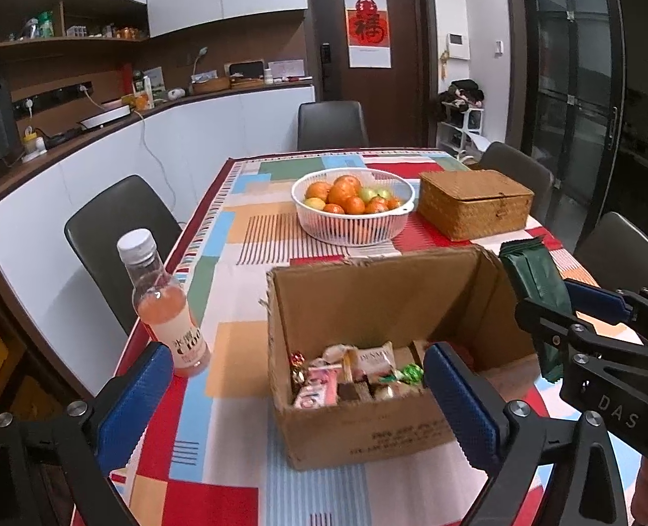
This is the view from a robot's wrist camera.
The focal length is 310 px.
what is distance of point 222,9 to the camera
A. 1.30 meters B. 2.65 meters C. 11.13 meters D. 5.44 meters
A
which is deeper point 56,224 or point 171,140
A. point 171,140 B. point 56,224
A
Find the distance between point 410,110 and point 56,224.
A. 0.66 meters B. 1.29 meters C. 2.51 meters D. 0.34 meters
C
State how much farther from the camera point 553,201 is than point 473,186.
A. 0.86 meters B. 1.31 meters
A
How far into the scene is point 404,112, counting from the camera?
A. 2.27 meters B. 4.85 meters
A
